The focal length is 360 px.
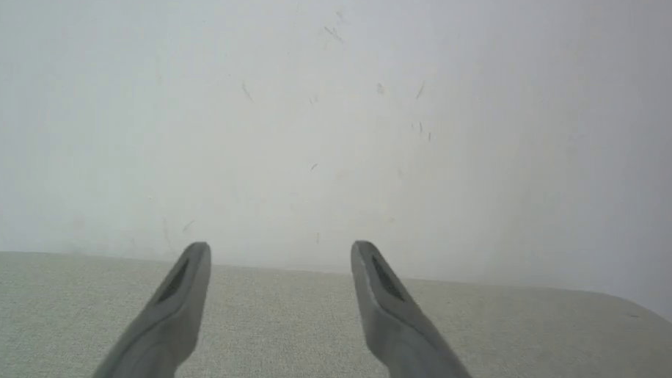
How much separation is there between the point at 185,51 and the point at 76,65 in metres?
0.15

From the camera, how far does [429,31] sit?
54.2 cm

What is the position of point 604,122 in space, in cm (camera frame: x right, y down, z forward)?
(45.6, -11.2, 65.7)

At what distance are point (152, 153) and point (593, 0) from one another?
2.310ft

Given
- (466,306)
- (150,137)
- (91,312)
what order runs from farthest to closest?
(150,137) > (466,306) > (91,312)

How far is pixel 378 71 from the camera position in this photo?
1.807 ft

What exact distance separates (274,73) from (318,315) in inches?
13.44

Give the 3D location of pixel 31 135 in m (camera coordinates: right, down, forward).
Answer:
(-0.452, -0.081, 0.485)

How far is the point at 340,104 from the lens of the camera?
559 mm

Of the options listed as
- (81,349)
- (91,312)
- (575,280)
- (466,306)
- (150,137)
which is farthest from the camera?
(575,280)

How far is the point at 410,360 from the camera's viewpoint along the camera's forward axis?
6.7 cm

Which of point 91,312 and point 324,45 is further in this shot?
point 324,45

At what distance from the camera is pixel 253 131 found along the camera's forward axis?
1.797ft

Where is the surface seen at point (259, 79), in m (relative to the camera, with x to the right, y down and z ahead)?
(-0.112, -0.159, 0.522)

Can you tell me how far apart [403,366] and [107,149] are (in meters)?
0.58

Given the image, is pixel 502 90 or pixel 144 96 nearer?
pixel 144 96

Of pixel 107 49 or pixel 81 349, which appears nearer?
pixel 81 349

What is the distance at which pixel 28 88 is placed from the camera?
462mm

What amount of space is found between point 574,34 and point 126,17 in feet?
2.15

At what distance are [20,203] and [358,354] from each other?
574 mm

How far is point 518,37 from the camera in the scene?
571 mm

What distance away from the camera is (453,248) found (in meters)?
0.70

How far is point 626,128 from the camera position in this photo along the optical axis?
2.199ft
